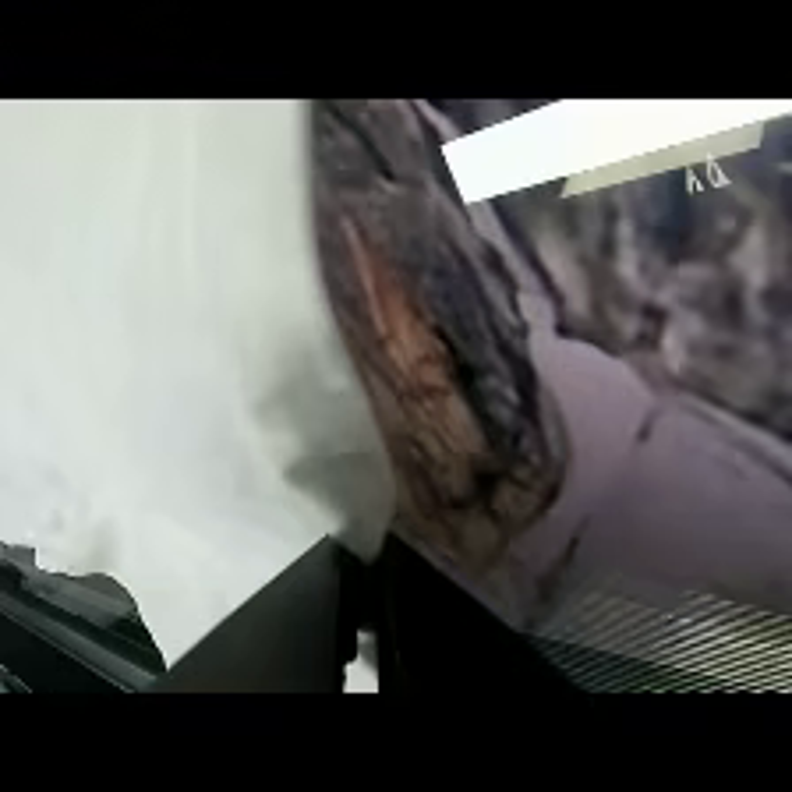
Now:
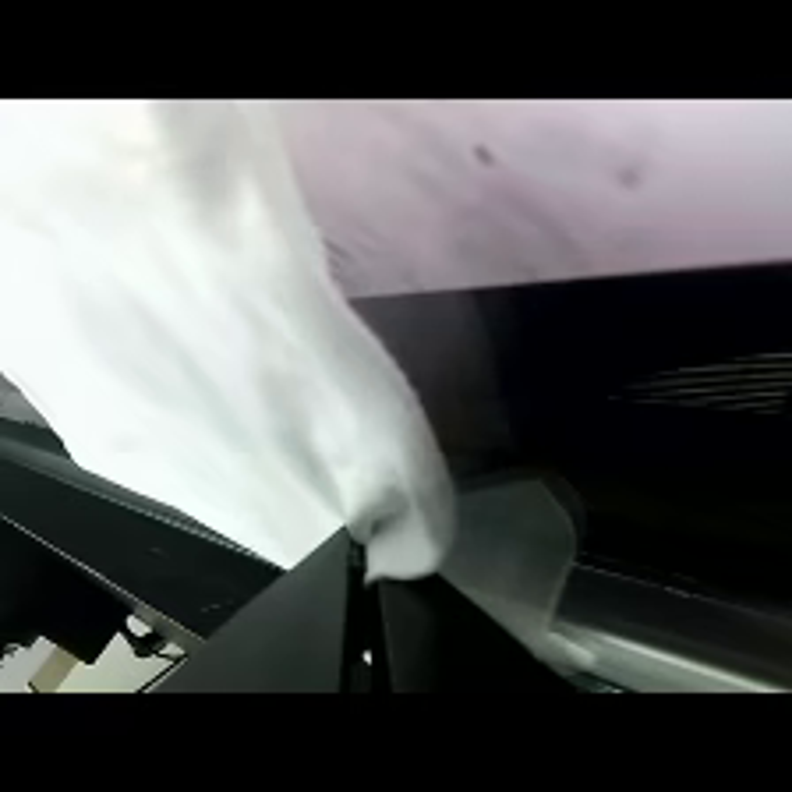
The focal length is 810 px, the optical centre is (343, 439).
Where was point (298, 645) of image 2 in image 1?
on the gripper
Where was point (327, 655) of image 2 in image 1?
on the gripper
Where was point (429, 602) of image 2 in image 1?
on the gripper
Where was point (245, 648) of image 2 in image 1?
on the gripper
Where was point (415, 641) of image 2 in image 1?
on the gripper
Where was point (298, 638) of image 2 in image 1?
on the gripper
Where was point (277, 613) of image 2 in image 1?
on the gripper
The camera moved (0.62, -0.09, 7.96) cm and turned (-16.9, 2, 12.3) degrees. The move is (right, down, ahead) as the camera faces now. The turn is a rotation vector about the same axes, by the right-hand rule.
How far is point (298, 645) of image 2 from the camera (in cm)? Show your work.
Same point in image 1: it moves with the camera, so can't triangulate
Estimated depth ≈ 11.1 cm
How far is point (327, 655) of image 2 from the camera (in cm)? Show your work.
Same point in image 1: it moves with the camera, so can't triangulate
Estimated depth ≈ 11.3 cm
